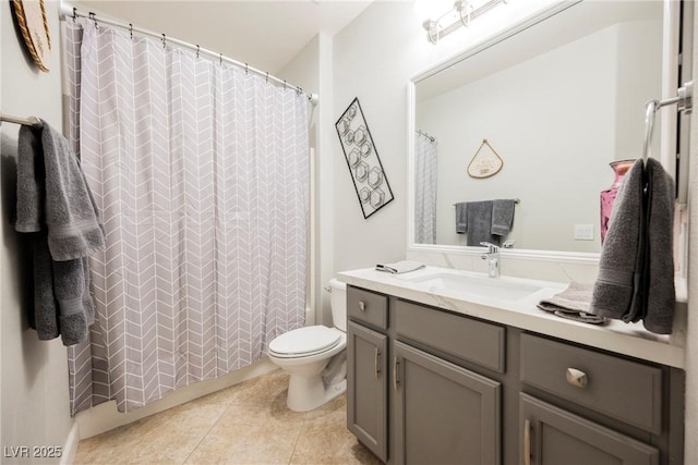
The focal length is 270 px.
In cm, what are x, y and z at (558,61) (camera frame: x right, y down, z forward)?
(85, -69, 111)

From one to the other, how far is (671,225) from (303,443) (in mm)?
1638

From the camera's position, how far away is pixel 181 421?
1566 mm

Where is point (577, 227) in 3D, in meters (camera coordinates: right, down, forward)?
(0.89, -0.02, 1.07)

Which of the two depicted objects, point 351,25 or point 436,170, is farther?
point 351,25

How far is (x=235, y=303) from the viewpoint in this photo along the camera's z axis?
5.88 feet

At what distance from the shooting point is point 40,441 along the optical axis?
36.3 inches

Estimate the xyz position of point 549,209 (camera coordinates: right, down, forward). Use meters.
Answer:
(0.84, -0.10, 1.14)

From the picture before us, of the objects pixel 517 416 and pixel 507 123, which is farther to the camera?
pixel 507 123

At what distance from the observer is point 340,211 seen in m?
2.18

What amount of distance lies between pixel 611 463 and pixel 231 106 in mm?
2228

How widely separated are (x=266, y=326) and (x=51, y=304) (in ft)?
4.11

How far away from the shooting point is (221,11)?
192 centimetres

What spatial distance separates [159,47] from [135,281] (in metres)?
1.30

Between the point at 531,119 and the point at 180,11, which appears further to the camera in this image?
the point at 180,11

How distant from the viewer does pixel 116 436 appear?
57.6 inches

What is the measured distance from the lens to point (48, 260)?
0.85m

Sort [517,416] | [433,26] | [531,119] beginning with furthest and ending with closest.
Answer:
[433,26] → [531,119] → [517,416]

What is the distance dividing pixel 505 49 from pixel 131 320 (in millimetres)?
2280

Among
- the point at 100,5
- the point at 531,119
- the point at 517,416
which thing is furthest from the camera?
the point at 100,5

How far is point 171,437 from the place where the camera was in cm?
145

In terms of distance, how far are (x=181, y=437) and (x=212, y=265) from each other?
3.01 feet

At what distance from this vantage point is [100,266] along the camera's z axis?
138 cm
